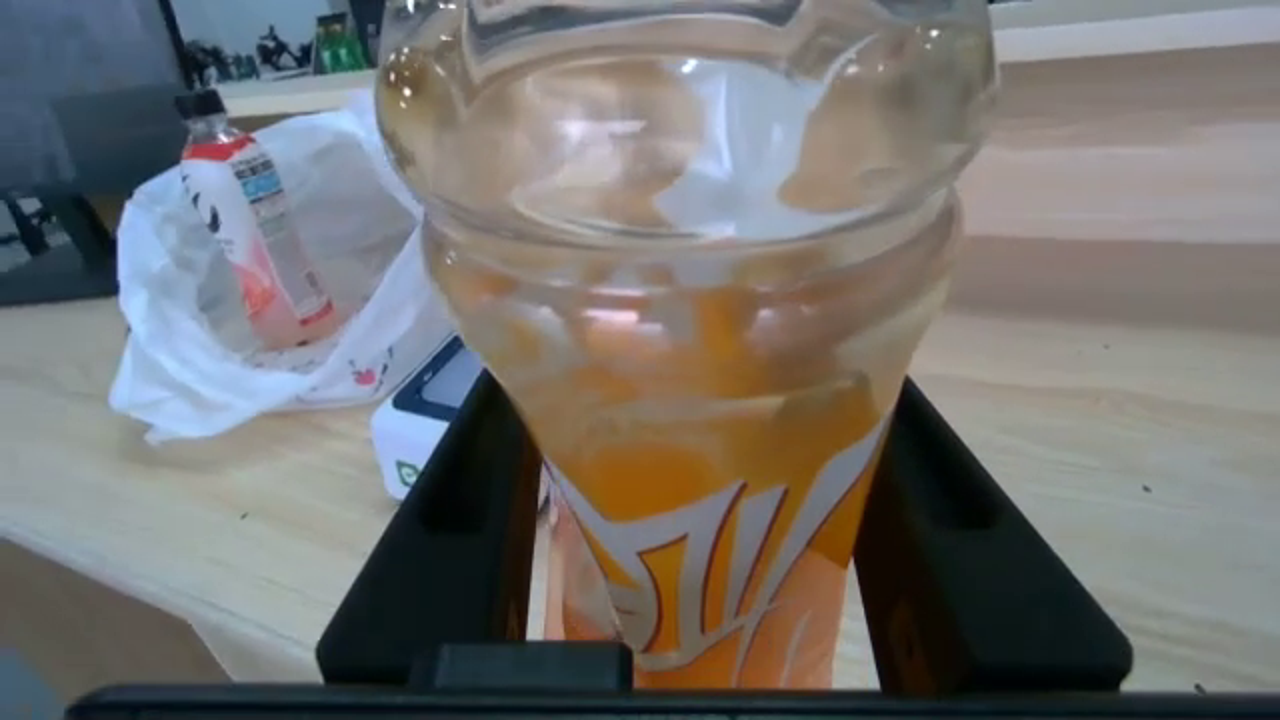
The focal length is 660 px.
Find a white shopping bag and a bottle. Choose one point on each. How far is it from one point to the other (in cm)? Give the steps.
White shopping bag: pixel (197, 381), depth ~ 48.7 cm
Bottle: pixel (229, 169), depth ~ 49.9 cm
Offset across the image ~ 16.3 cm
Depth offset = 49.9 - 48.7 = 1.2 cm
Total distance = sqrt(offset across the image**2 + depth offset**2) = sqrt(16.3**2 + 1.2**2) = 16.3 cm
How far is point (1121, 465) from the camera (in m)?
0.327
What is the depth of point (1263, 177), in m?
0.449
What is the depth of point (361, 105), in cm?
55.8
